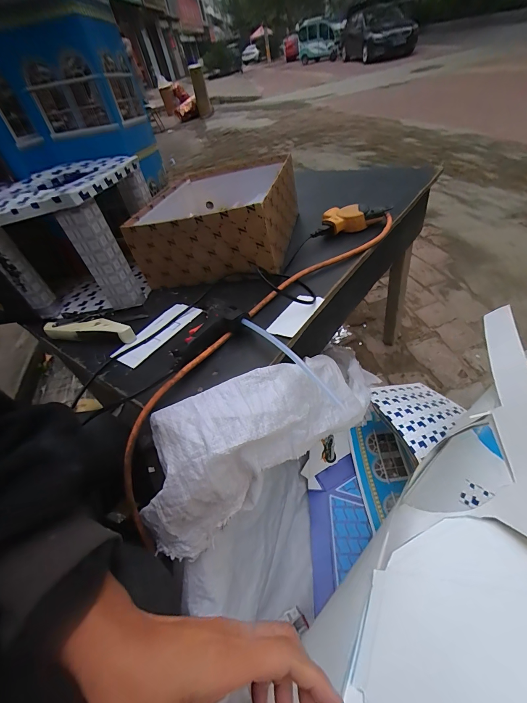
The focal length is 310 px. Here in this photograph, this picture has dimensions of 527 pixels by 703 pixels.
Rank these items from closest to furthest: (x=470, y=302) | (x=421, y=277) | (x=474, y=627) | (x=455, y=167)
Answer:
(x=474, y=627)
(x=470, y=302)
(x=421, y=277)
(x=455, y=167)

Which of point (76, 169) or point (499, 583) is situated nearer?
point (499, 583)

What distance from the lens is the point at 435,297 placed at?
1.107 m

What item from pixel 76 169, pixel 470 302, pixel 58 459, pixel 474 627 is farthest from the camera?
pixel 470 302

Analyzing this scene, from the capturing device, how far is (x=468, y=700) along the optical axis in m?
0.265

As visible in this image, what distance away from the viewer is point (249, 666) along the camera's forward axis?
18.6cm

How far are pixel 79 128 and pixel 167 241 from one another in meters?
0.280

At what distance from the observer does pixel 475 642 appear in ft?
0.963

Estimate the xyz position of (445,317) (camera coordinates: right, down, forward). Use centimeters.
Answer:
(61.2, -11.5, 104.0)

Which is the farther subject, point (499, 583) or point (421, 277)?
point (421, 277)

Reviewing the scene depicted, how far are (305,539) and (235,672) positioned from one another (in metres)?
0.518

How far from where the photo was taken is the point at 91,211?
0.427 meters

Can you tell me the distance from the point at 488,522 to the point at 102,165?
0.756 metres

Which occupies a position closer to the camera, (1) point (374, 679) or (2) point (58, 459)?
(2) point (58, 459)

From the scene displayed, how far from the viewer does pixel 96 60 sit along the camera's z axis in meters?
0.476

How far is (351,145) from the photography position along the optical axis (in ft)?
7.925

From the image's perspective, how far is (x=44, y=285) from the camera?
0.518 metres

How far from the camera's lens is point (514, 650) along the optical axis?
0.274 metres

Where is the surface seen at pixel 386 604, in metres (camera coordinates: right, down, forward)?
(0.143, 0.294, 0.358)

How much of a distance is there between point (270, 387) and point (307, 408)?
1.91 inches

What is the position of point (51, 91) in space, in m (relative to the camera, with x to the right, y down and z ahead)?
(-0.353, -0.432, 0.513)

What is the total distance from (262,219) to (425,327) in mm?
813

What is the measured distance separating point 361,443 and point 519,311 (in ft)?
2.313
